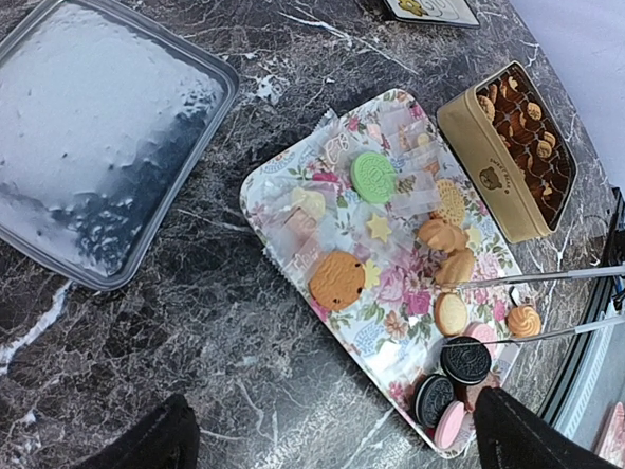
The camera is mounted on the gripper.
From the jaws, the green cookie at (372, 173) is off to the right as seen in the photo.
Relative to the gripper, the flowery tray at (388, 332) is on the right.
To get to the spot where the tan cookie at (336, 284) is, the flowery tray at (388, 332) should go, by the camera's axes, 4.1 cm to the left, 4.3 cm up and 2.2 cm back.
